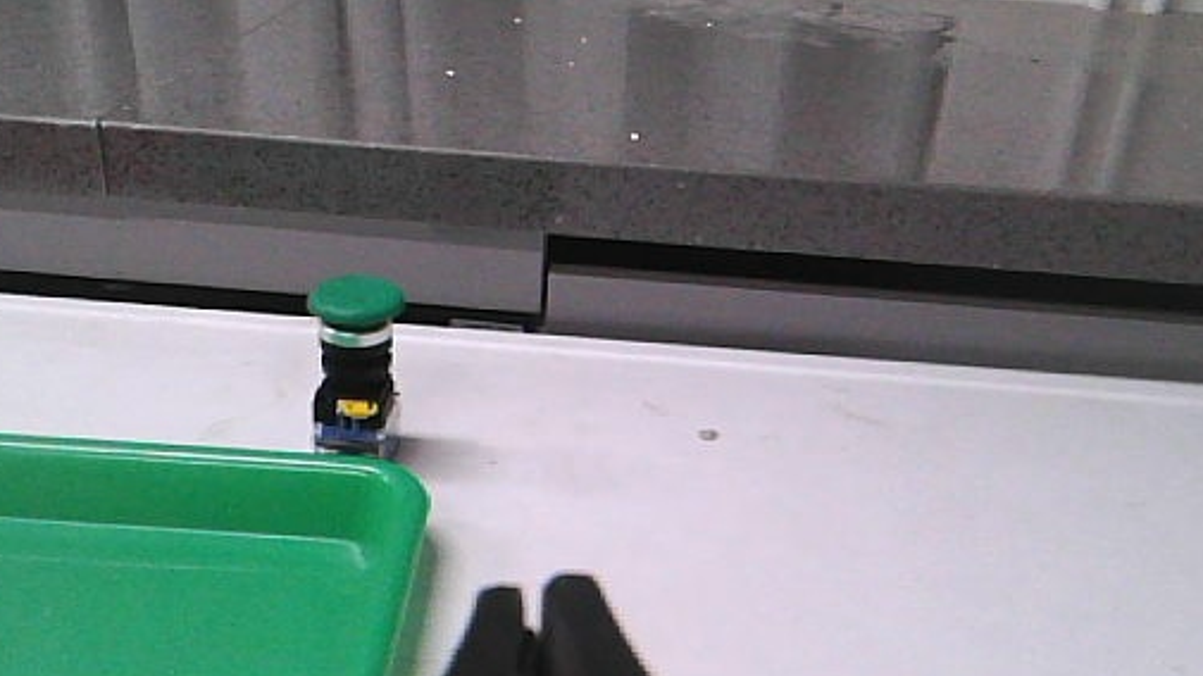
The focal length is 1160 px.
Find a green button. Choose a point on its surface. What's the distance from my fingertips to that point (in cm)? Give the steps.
Where the fingertips would meet: pixel (552, 670), depth ~ 11.7 cm
Green button: pixel (348, 301), depth ~ 45.4 cm
Ahead = object depth - fingertip depth = 45.4 - 11.7 = 33.7 cm
Right of the fingertips ~ -7.7 cm
Down from the fingertips ~ -5.2 cm
Straight-line distance = sqrt(ahead**2 + right**2 + down**2) = sqrt(33.7**2 + (-7.7)**2 + (-5.2)**2) = 35.0 cm
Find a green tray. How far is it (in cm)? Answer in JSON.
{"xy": [84, 670], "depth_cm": 37.6}
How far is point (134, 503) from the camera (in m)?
0.442
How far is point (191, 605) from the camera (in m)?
0.405
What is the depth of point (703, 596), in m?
0.423
